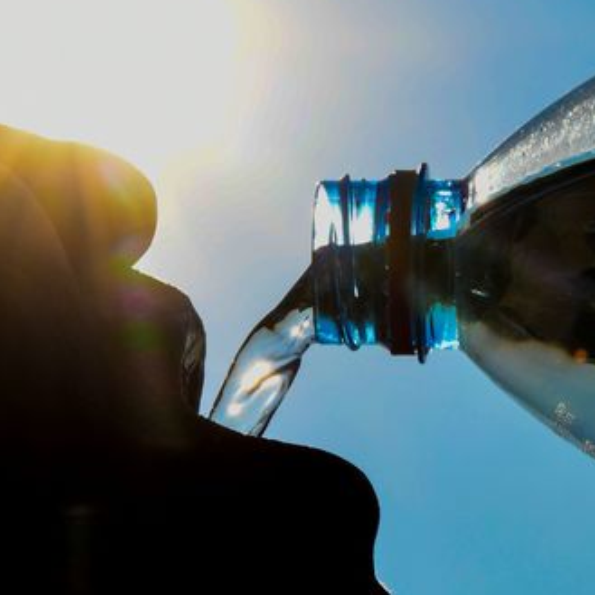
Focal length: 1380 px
Q1. Tell me the width of the bottle neck ring in the real world.
A1. I'd say 2.7 centimetres.

Q2. What depth does the camera see the bottle neck ring at?
A2. I'd estimate 21.9 centimetres.

